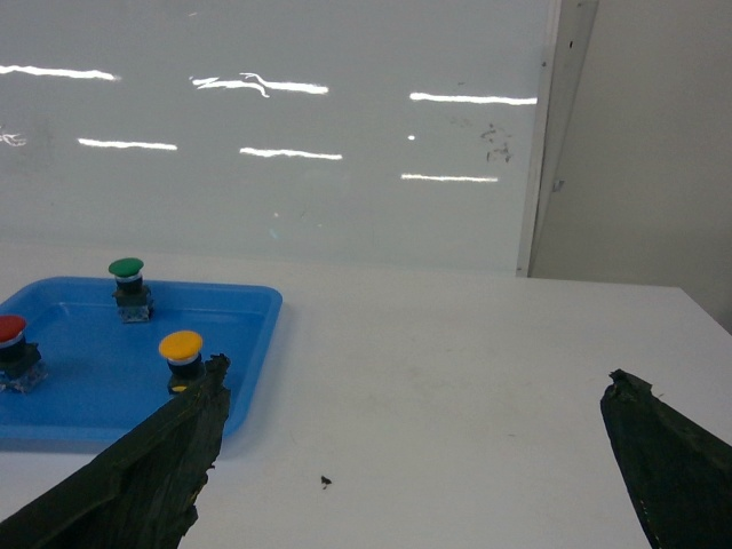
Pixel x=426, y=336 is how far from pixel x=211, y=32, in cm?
roughly 54.5 cm
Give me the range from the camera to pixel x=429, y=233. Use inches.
Depth: 29.1 in.
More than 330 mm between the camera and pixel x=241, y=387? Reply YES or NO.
YES
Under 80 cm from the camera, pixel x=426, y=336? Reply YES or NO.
YES
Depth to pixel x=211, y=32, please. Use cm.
The depth is 67.1 cm.
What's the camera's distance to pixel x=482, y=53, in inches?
I'd estimate 26.5 in.
